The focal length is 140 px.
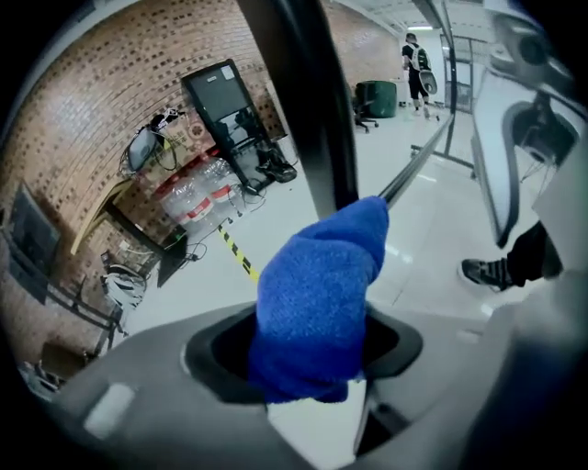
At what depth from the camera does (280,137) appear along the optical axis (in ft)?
3.58

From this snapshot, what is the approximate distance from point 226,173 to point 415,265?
115.4 centimetres

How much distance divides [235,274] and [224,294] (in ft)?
0.36

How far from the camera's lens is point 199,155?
69.2 cm

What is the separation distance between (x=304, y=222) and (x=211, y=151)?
767 millimetres

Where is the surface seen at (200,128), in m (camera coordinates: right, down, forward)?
(-0.609, -0.649, 0.612)

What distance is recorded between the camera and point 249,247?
28.18 inches

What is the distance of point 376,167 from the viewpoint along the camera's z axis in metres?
0.85

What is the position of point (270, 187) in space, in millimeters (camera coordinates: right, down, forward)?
(-240, -380, 1060)

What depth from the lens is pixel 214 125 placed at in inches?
25.41

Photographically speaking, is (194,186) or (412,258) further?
(194,186)

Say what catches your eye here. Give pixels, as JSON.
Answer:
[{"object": "cloth", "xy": [316, 295]}, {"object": "brick wall", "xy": [83, 120]}]

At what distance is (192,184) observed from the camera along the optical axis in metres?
0.74

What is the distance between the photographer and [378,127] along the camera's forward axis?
143.3 centimetres

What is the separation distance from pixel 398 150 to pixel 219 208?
1.54 m

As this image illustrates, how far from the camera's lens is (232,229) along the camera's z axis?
2.815 feet

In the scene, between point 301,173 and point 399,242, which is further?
point 301,173

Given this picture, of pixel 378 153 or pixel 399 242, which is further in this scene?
pixel 378 153
